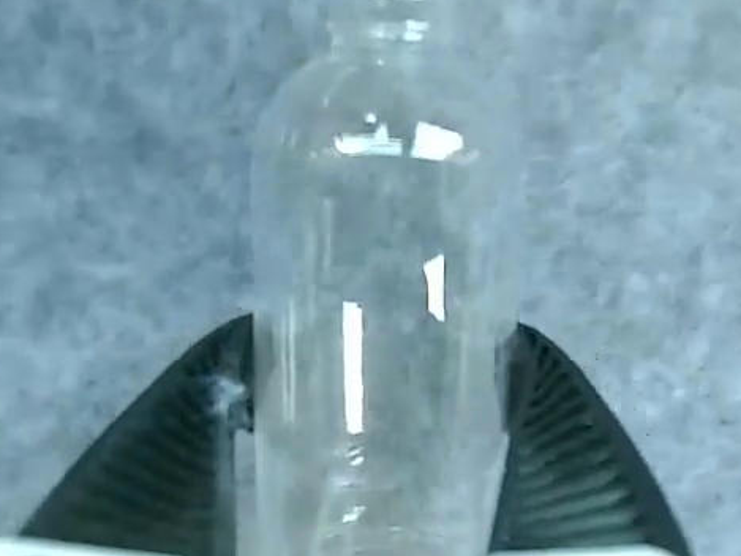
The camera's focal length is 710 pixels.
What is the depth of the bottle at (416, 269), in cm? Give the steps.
Real size ≈ 4.6 cm
Edge pixels: (256, 269), (515, 269)
Size in pixels = 515 − 256 = 259 px
Depth = focal length × real size / size in pixels = 710 × 4.6 / 259 = 12.6 cm
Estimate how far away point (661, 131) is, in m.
0.127
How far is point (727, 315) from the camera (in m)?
0.137
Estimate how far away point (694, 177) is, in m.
0.129
